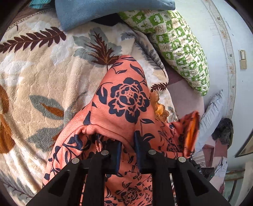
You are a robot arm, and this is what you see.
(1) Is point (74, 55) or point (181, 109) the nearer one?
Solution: point (74, 55)
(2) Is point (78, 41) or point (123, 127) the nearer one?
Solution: point (123, 127)
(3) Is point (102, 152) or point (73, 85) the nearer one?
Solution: point (102, 152)
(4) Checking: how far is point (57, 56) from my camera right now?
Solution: 0.139 m
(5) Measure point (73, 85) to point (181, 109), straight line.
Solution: 0.654 m
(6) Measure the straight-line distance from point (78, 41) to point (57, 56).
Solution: 0.064 m
